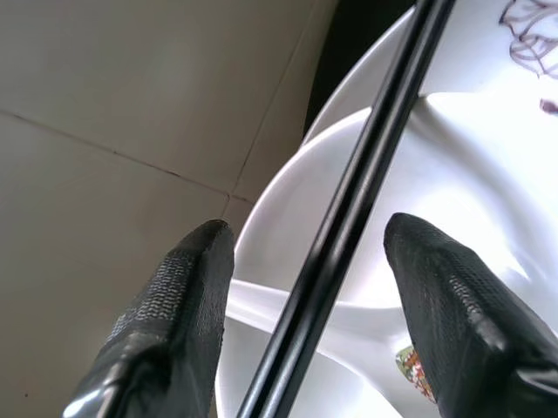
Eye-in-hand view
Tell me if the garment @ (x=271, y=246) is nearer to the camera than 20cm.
Garment not found.
distance from the small white bowl @ (x=462, y=165) to the surface at (x=391, y=267) in cm?
Approximately 6.2cm.
Locate the chopsticks with one point.
(x=361, y=174)
